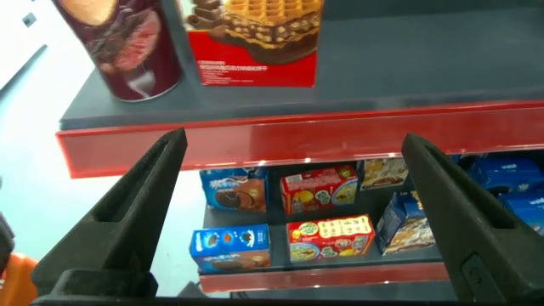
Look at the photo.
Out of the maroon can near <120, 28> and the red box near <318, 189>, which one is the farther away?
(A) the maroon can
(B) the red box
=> (B)
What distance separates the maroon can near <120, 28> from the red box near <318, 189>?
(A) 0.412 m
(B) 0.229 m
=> (A)
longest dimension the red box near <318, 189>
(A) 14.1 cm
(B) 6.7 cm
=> (A)
